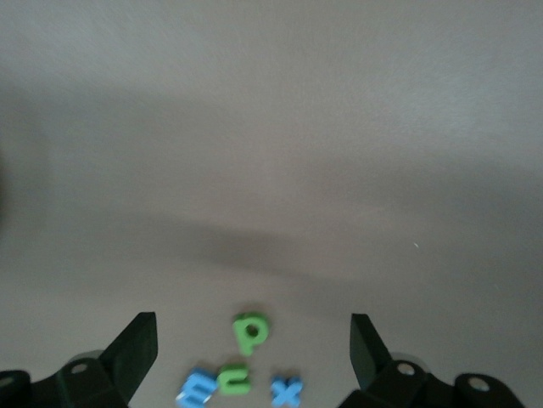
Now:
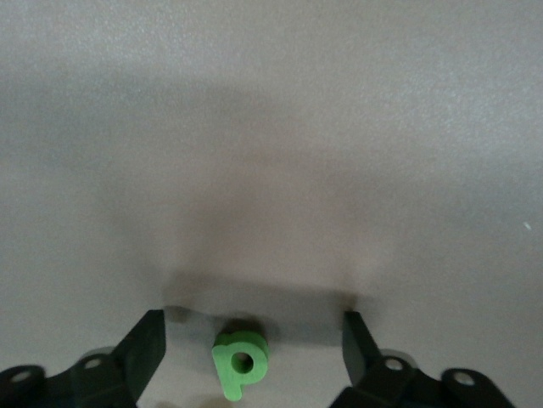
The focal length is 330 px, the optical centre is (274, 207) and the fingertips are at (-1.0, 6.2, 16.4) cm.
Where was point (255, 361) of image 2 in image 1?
[260, 329]
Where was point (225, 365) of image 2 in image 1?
[241, 333]
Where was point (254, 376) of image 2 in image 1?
[260, 339]
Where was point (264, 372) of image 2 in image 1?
[266, 336]
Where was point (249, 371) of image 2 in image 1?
[256, 336]
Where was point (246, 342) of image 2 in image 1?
[254, 318]
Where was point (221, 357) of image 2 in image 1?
[239, 328]
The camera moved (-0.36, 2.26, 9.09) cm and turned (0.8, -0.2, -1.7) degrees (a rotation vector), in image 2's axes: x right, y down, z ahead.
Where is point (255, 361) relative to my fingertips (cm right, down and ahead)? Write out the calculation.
Same point in image 1: (260, 329)
Lens distortion: small
With the camera's turn undone = (260, 329) rotated by (-0.8, 0.2, 1.7) degrees = (257, 334)
Parallax in y = 334 - 361 = -27 px
Pixels from centre = 334 - 207 = 127 px
Depth = (focal length * move down - pixels from centre * move ahead) / parallax = (330 * 2.26 - 127 * 9.09) / (-27) = (745.8 - 1154.43) / (-27) = -408.63 / (-27) = 15.1 cm
Right of the camera = (x - centre x) * depth / focal length = (255 - 274) * 15.1 / 330 = -0.9 cm
Down from the camera = (y - centre y) * depth / focal length = (361 - 207) * 15.1 / 330 = 7.0 cm
Offset = (right, down, depth) - fingertips = (-0.9, 7.0, 15.1) - (-1.0, 6.2, 16.4) = (0.1, 0.8, -1.3) cm
Between the fingers? yes
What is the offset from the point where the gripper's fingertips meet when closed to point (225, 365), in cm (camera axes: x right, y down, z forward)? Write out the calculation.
Same point in image 1: (241, 333)
Lens distortion: small
With the camera's turn undone = (241, 333) rotated by (-0.8, 0.2, 1.7) degrees = (238, 337)
Parallax in y = 337 - 365 = -28 px
Pixels from centre = 337 - 207 = 130 px
Depth = (focal length * move down - pixels from centre * move ahead) / parallax = (330 * 2.26 - 130 * 9.09) / (-28) = (745.8 - 1181.7) / (-28) = -435.9 / (-28) = 15.6 cm
Right of the camera = (x - centre x) * depth / focal length = (225 - 274) * 15.6 / 330 = -2.3 cm
Down from the camera = (y - centre y) * depth / focal length = (365 - 207) * 15.6 / 330 = 7.5 cm
Offset = (right, down, depth) - fingertips = (-2.3, 7.5, 15.6) - (-1.0, 6.2, 16.4) = (-1.3, 1.3, -0.8) cm
Between the fingers? maybe
